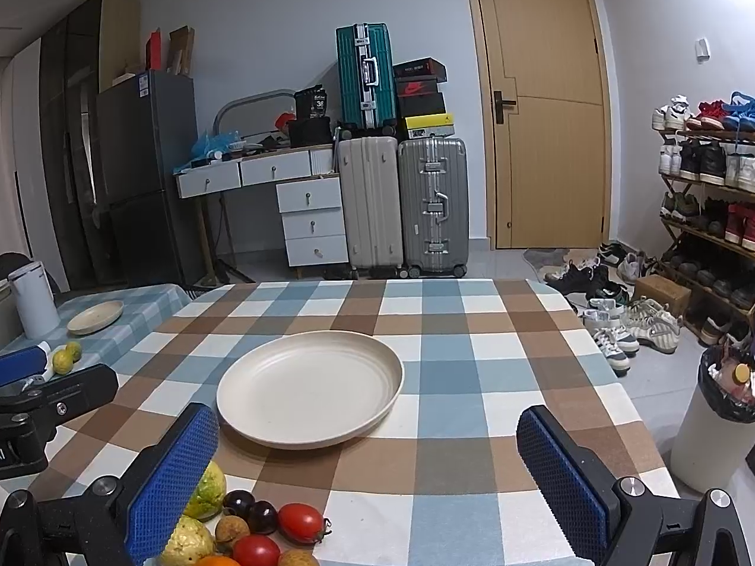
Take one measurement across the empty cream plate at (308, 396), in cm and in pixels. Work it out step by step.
Actual size ≈ 20.7 cm
Edge pixels: (216, 400), (403, 380)
Size in pixels = sqrt((403 - 216)^2 + (400 - 380)^2) = 188 px
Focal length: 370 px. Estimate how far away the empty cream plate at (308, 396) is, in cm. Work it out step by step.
Depth = focal length * actual size / size in pixels = 370 * 20.7 / 188 = 40.7 cm
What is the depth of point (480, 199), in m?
2.811
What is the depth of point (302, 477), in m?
0.295
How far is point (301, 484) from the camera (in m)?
0.287
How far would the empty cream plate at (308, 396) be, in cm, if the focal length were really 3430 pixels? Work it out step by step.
Depth = focal length * actual size / size in pixels = 3430 * 20.7 / 188 = 377.7 cm
